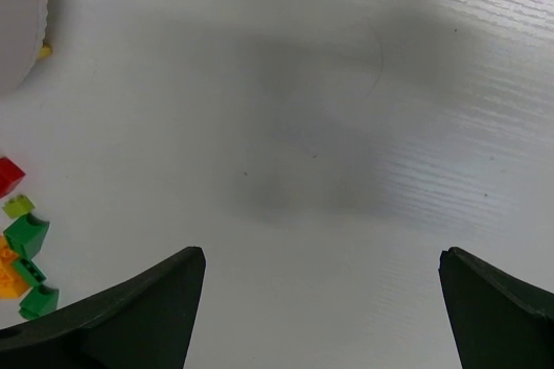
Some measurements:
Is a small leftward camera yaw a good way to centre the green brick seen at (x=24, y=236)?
Yes.
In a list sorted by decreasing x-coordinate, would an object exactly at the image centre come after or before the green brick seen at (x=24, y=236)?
Before.
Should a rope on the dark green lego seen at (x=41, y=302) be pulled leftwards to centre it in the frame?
No.
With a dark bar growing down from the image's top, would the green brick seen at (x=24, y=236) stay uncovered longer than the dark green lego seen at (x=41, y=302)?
No.
